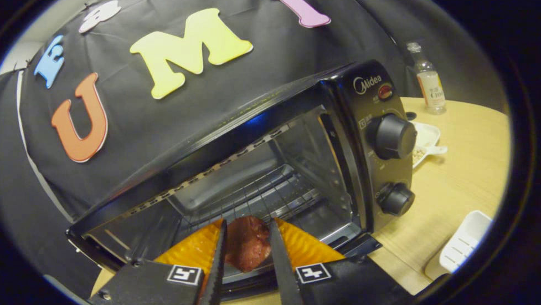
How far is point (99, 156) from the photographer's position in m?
0.37

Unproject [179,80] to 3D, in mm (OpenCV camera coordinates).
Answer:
(-253, -236, 418)

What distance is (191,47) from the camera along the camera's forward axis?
40.9cm

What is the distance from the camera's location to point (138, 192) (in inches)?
2.74

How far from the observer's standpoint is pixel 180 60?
409 mm

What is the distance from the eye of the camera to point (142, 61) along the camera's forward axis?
374 millimetres

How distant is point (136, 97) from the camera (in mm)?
389

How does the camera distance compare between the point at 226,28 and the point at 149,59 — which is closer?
the point at 149,59

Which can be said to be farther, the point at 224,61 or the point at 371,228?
the point at 224,61

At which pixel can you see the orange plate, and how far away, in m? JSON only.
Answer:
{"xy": [190, 250], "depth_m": 0.087}

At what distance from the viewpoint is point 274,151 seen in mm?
315

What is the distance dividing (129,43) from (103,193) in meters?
0.61

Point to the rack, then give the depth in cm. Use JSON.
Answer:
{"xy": [254, 192], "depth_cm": 28.8}

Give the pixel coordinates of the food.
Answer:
(247, 244)

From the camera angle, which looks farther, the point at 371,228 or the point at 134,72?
the point at 134,72

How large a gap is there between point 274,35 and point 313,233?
0.59 metres

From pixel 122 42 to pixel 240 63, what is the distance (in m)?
0.47

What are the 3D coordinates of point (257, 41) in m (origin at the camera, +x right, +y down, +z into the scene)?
(-0.026, -0.393, 0.447)

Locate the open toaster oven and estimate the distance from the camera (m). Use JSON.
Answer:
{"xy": [276, 169], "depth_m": 0.316}

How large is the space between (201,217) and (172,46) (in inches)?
21.73

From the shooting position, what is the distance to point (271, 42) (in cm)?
45.5
